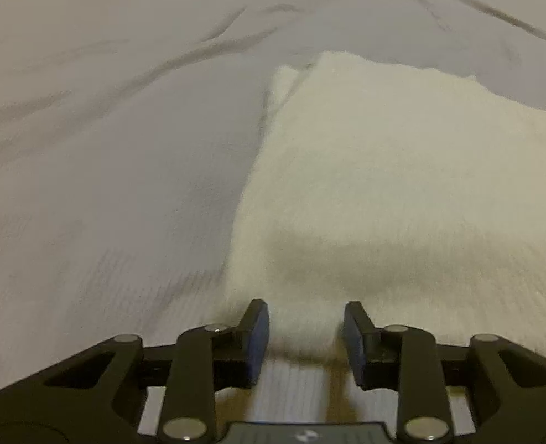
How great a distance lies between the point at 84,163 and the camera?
0.262 meters

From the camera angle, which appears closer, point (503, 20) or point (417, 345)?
point (417, 345)

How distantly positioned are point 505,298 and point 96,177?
0.243 meters

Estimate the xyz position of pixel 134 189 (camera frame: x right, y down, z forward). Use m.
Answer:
(-0.086, -0.020, 0.248)

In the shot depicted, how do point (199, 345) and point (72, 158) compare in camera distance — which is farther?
point (72, 158)

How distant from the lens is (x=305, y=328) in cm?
15.7

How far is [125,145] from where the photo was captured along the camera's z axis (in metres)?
0.277

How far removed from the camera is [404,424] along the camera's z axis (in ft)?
0.204

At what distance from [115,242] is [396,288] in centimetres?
15.0

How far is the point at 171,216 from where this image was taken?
233 millimetres

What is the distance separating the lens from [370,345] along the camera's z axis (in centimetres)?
10.2

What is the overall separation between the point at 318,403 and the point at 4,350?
0.150 metres

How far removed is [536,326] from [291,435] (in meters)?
0.130

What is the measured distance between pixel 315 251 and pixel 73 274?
5.10 inches

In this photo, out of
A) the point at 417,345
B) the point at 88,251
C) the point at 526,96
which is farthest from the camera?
the point at 526,96

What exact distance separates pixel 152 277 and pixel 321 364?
9.5 cm

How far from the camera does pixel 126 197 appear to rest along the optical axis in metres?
0.242

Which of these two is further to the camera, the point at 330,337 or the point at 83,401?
the point at 330,337

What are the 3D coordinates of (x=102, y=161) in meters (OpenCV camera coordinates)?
(-0.117, -0.041, 0.265)

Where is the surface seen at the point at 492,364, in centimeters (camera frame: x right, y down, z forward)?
(4.8, 3.2, 7.8)

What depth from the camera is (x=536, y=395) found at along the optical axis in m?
0.061

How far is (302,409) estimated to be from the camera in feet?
0.493

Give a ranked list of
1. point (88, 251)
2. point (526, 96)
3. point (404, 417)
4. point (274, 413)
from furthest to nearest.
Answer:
point (526, 96) → point (88, 251) → point (274, 413) → point (404, 417)
